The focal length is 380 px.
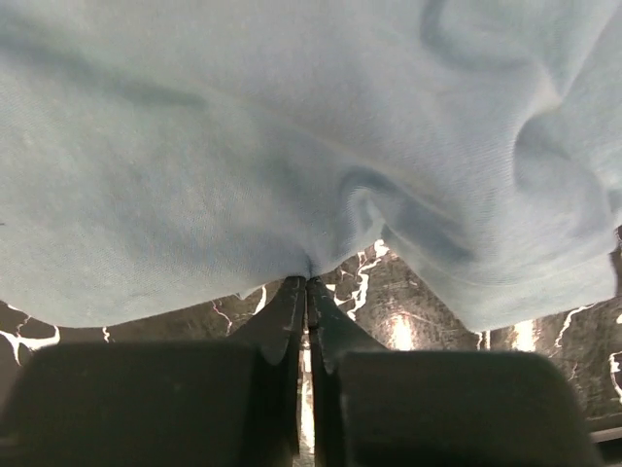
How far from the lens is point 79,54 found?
0.382 feet

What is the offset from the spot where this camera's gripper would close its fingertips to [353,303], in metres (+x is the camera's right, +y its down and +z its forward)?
(0.020, 0.010, 0.018)

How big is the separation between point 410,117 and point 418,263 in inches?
2.02

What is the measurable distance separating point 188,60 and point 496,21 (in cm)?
9.5

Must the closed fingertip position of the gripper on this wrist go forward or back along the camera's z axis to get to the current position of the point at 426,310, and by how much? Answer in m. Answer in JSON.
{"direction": "forward", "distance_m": 0.022}

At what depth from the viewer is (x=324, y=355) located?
7.1 centimetres

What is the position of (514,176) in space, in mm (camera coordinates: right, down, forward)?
(63, -19, 117)

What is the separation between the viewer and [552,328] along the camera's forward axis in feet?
0.591

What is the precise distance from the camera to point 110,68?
0.389 feet

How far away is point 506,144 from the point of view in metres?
0.115

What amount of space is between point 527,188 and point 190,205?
0.113 m

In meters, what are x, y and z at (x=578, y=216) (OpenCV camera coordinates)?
(0.089, -0.007, 0.125)

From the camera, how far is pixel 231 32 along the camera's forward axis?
0.370 ft

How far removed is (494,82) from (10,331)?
218mm

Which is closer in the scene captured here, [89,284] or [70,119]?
[70,119]

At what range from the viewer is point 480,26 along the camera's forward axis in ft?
0.375

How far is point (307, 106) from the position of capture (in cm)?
12.0

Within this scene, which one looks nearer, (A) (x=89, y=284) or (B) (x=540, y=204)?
(B) (x=540, y=204)

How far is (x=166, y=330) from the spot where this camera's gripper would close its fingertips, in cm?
7.1

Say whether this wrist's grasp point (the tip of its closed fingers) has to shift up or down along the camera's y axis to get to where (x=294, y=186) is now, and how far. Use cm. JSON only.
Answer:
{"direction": "up", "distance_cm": 3.7}

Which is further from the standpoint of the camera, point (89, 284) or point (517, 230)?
point (89, 284)

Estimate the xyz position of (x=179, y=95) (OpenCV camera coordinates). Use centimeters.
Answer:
(-4.3, -4.6, 12.3)

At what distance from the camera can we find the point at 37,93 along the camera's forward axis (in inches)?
4.70

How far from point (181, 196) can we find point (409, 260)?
8.6 cm

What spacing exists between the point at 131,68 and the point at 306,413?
0.378ft
